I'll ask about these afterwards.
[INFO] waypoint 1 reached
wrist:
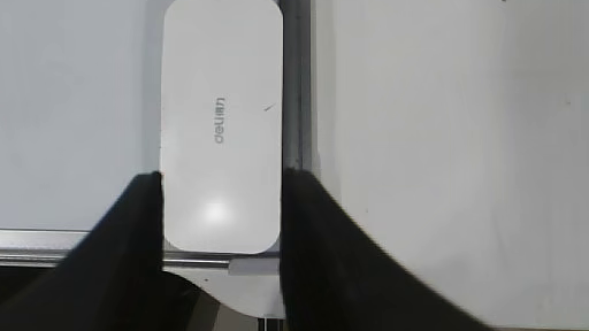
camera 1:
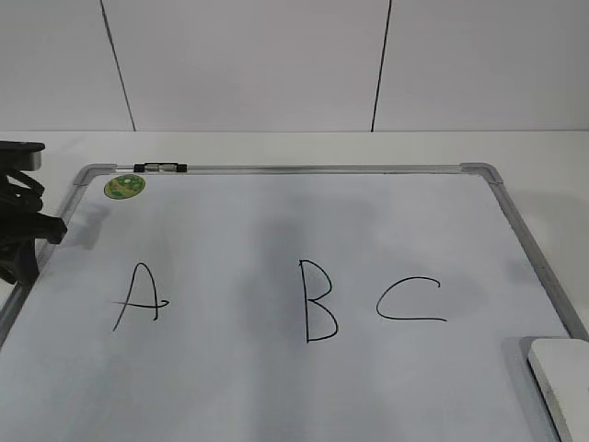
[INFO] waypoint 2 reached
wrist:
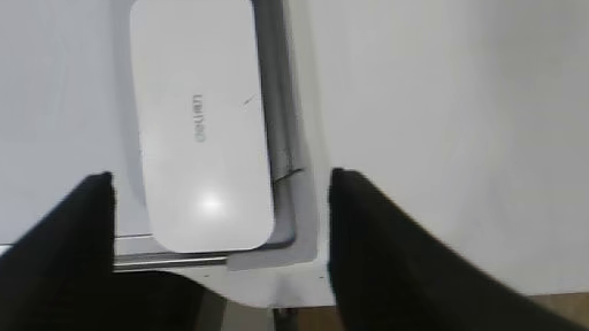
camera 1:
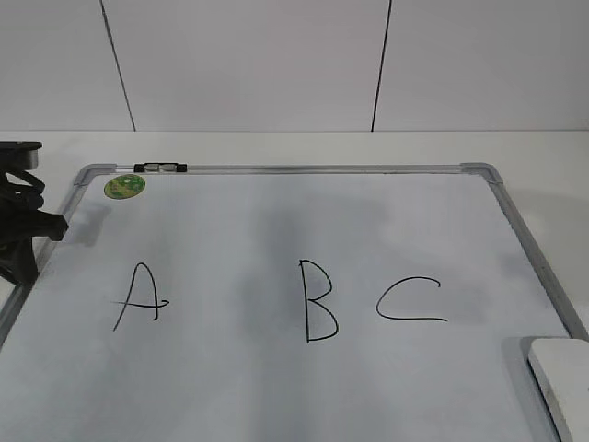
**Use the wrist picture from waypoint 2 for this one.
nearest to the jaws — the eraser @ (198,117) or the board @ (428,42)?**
the eraser

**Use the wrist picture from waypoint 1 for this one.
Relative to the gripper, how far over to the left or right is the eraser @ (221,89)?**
0.5 centimeters to the right

